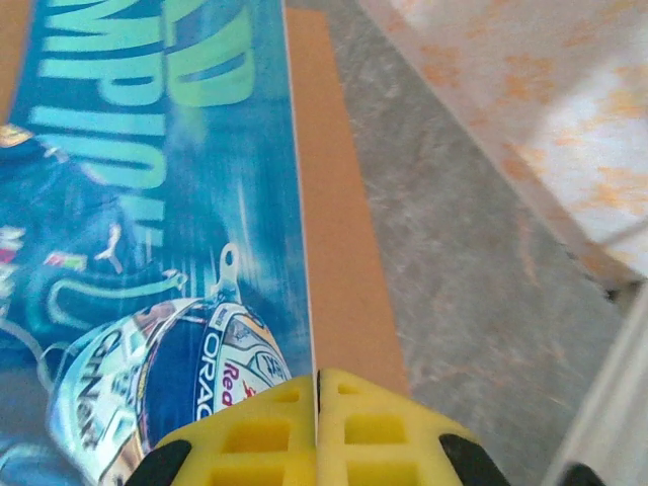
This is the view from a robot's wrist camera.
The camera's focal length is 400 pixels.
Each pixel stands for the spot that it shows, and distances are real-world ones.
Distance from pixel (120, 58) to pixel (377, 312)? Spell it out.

twenty-five centimetres

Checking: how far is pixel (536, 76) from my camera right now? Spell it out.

thirty-eight centimetres

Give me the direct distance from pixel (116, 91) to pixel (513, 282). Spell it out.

thirty-five centimetres

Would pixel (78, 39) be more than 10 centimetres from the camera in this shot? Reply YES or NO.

YES

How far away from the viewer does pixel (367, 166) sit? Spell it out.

thirty-three centimetres

